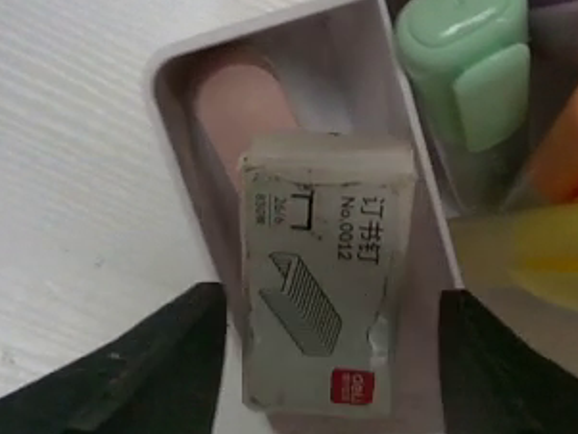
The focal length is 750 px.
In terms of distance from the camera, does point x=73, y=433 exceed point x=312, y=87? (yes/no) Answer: No
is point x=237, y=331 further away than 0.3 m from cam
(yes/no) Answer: No
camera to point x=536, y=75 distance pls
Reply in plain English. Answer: Close to 0.142 m.
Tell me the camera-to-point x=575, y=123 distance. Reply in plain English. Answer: Around 0.128 m.
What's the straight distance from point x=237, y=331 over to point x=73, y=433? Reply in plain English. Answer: Roughly 0.090 m in a straight line.
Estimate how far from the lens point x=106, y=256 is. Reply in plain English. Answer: Approximately 0.233 m.
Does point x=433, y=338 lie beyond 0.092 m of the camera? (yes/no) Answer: Yes
